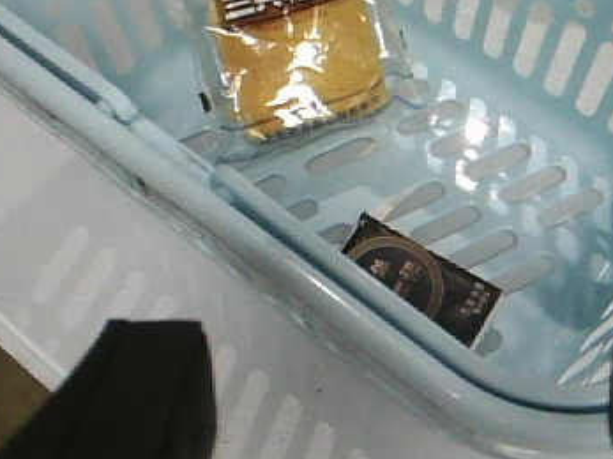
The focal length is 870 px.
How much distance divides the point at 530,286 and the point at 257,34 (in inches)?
6.88

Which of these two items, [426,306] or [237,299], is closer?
[426,306]

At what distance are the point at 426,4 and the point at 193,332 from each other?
0.366 metres

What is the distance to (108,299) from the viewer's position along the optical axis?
42.7cm

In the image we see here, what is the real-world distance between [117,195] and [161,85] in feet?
0.203

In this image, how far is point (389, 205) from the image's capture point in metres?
0.432

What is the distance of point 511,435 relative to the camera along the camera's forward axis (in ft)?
0.687

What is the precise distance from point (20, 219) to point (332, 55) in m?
0.174

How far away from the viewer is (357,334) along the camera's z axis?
0.729 ft

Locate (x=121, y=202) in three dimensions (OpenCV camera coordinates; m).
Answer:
(-0.092, -0.014, 0.447)

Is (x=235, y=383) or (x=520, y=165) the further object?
(x=520, y=165)

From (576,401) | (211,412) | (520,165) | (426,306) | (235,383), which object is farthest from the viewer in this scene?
(520,165)

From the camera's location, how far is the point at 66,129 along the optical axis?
0.256m

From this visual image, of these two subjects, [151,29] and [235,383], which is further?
[151,29]

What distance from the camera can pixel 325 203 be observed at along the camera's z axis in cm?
43.4

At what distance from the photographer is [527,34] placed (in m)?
0.409

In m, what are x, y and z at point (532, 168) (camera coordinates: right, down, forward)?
(0.116, -0.031, 0.437)

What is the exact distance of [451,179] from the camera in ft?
1.430

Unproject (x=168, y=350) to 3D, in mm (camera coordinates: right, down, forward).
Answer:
(-16, 14, 107)

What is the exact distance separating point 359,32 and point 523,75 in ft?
0.306

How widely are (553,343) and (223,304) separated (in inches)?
6.11

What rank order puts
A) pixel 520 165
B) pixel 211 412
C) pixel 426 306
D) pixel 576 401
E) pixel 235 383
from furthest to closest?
pixel 520 165 > pixel 235 383 > pixel 426 306 > pixel 576 401 > pixel 211 412

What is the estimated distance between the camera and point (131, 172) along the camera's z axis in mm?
245
